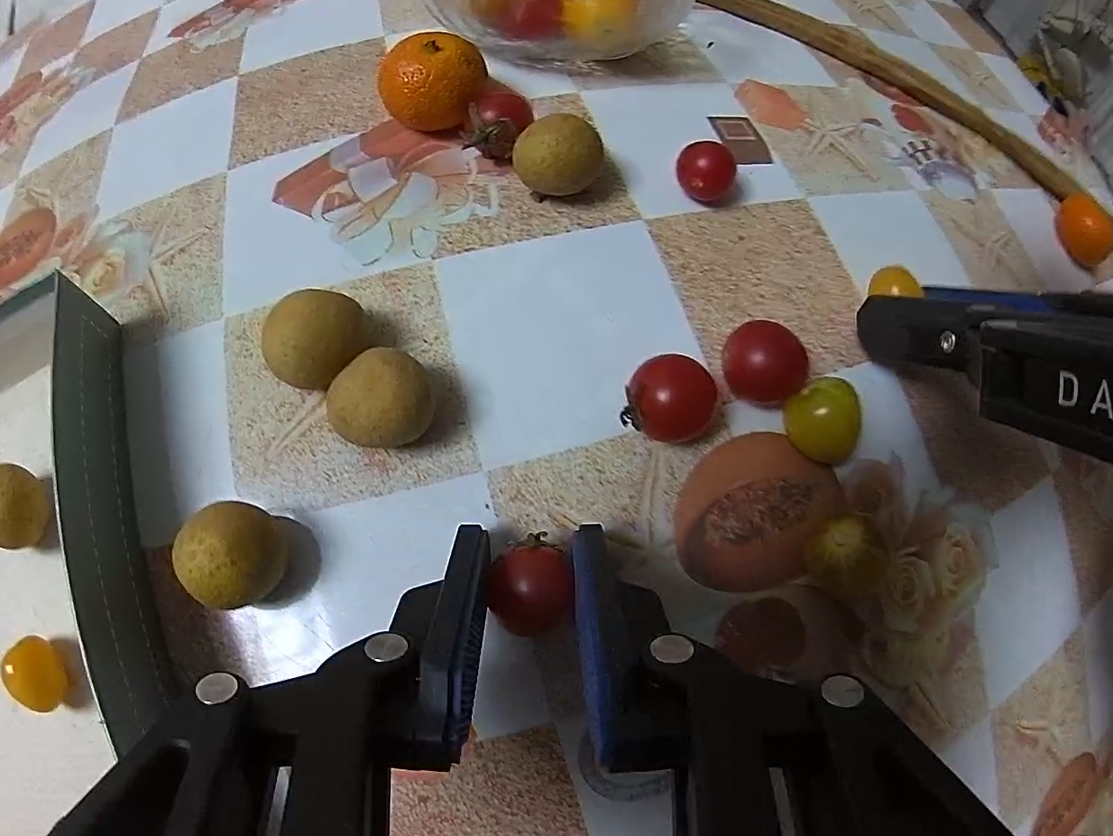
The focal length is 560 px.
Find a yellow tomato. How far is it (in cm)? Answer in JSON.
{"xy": [603, 15], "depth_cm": 15.3}
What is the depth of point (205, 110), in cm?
17.9
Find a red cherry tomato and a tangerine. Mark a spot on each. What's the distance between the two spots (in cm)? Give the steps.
Red cherry tomato: at (673, 390), depth ≈ 12.5 cm
Tangerine: at (427, 77), depth ≈ 15.1 cm
Offset in the image plane ≈ 11.8 cm
Depth offset = 15.1 − 12.5 = 2.6 cm
Total distance = √(offset in the image plane² + depth offset²) = √(11.8² + 2.6²) = 12.1 cm
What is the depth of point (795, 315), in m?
0.155
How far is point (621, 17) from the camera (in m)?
0.155
